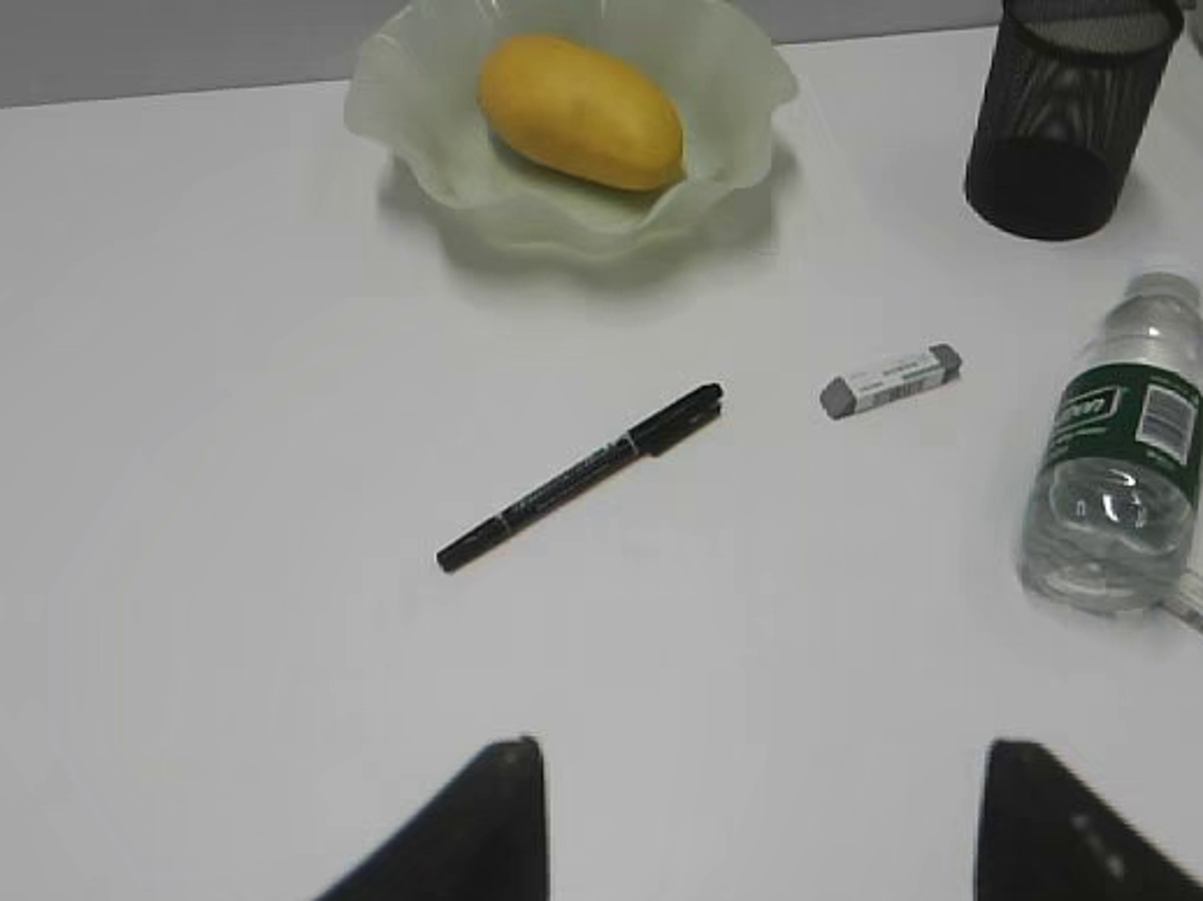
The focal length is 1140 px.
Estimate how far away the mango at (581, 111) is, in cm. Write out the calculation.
Actual span ~ 11.1 cm
Edge pixels: (478, 74), (681, 148)
Apparent span = sqrt((681 - 478)**2 + (148 - 74)**2) = 216 px
Depth = focal length * actual span / apparent span = 1140 * 11.1 / 216 = 58.6 cm
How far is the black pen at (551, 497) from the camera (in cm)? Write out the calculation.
Actual span ~ 13.9 cm
Edge pixels: (439, 565), (720, 396)
Apparent span = sqrt((720 - 439)**2 + (565 - 396)**2) = 328 px
Depth = focal length * actual span / apparent span = 1140 * 13.9 / 328 = 48.3 cm
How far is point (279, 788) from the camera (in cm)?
38.3
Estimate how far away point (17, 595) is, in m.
0.427
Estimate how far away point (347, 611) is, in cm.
42.8
